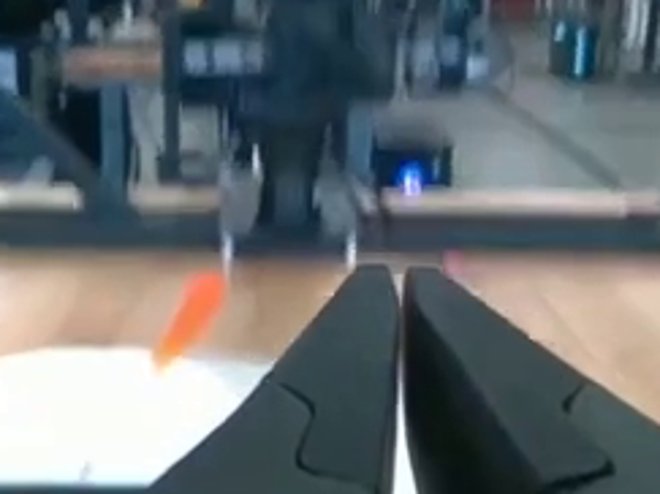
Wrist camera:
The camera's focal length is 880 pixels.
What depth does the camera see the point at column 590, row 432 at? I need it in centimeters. 6.7 centimetres
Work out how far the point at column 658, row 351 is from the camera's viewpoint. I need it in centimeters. 60.9 centimetres
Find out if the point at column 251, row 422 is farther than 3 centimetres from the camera yes
